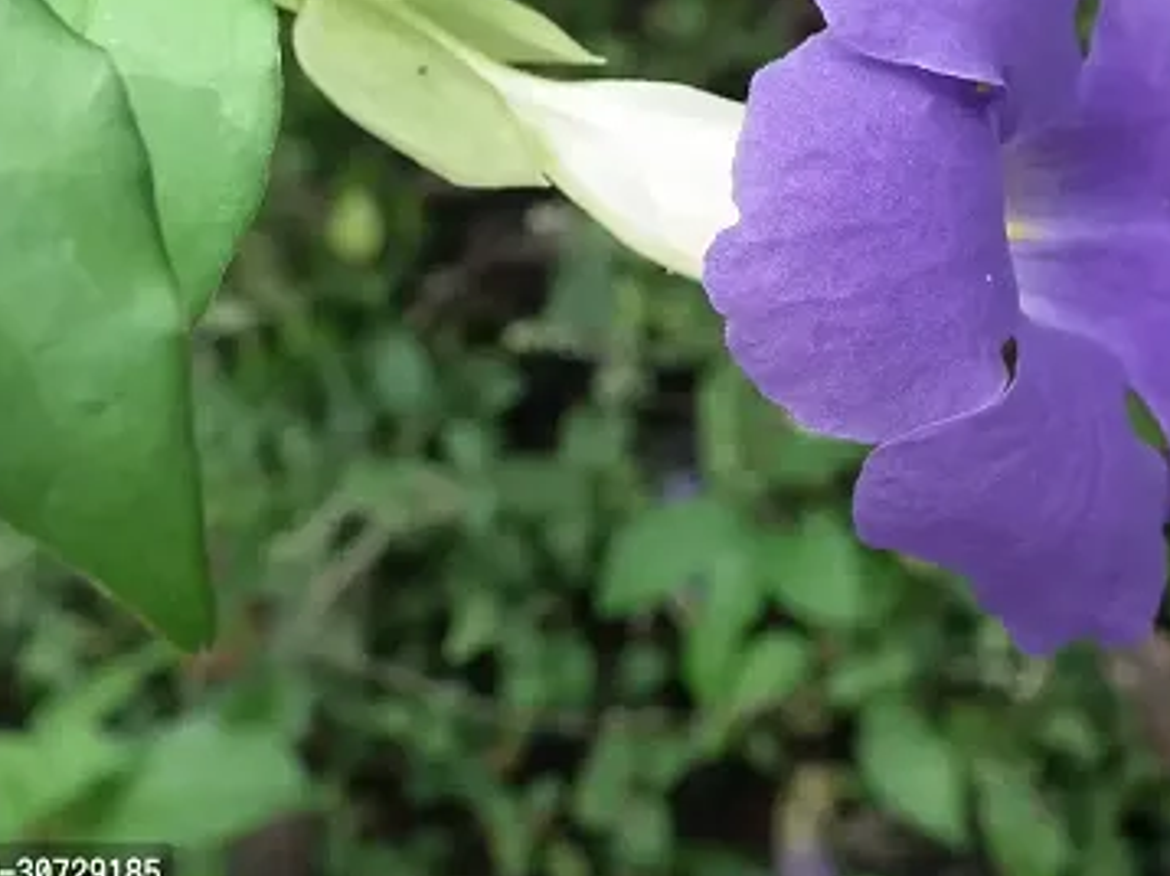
- required jaw opening for the purple petal located at (x=867, y=246): 2 centimeters
- est. distance the white flower tube located at (x=514, y=116) to the glossy leaf located at (x=165, y=34): 3 centimeters
- the glossy leaf located at (x=165, y=34) vs the white flower tube located at (x=514, y=116) closest: The glossy leaf
- lens-to-purple petal located at (x=867, y=246) distance: 15 centimeters
